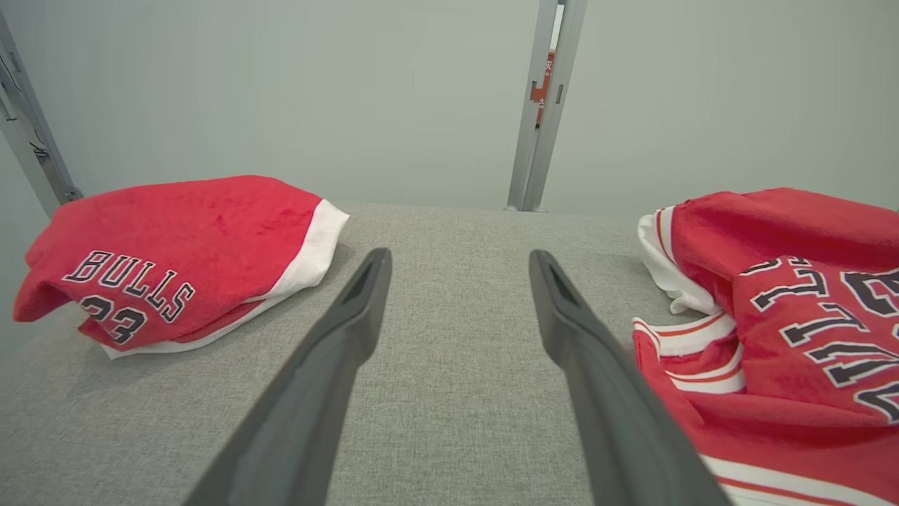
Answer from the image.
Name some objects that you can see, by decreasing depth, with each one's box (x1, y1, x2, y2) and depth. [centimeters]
red bulls cloth: [13, 176, 348, 358]; 21.0 cm
red basketball jersey: [634, 188, 899, 505]; 19.4 cm

